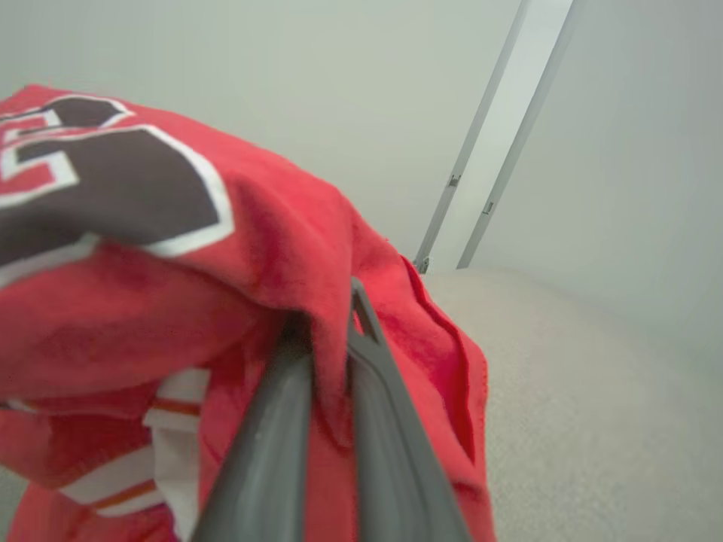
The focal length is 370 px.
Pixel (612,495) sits 28.8 cm from the camera.
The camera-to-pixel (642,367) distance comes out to 54.3 cm.
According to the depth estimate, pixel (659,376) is 53.4 cm from the camera.
